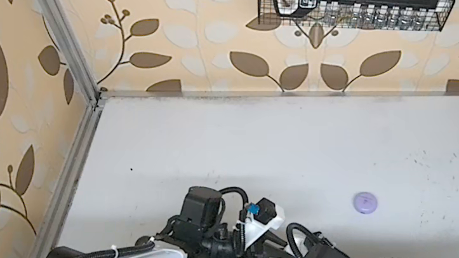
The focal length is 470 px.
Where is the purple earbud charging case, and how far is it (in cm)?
(364, 203), 100.3 cm
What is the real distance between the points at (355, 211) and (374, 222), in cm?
4.7
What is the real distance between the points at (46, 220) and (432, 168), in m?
0.885
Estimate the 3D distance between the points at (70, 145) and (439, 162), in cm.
91.1
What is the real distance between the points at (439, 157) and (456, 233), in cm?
19.7
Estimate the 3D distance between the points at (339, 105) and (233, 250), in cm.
56.4
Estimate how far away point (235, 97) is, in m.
1.227
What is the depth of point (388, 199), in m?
1.018
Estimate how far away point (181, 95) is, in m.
1.255
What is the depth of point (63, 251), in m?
0.506
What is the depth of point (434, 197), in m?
1.031
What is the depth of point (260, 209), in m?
0.752
